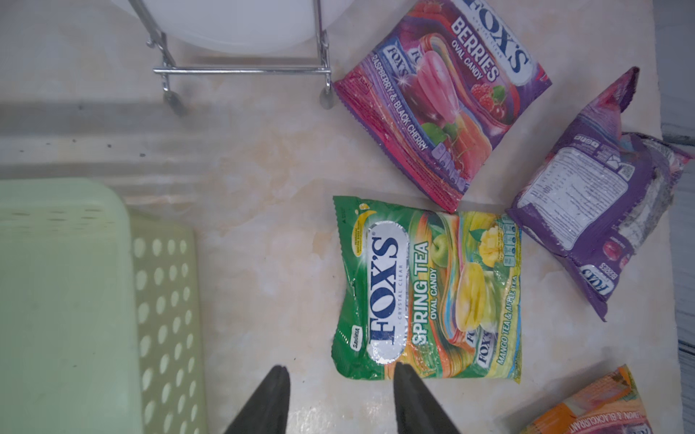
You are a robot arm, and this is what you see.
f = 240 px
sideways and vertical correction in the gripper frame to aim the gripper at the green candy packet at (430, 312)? 6.9 centimetres right; 5.3 centimetres down
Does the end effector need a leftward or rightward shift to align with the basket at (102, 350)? left
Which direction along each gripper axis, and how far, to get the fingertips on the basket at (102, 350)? 16.5 centimetres left; 5.3 centimetres down; 5.0 centimetres forward
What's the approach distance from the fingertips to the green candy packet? around 8.5 centimetres
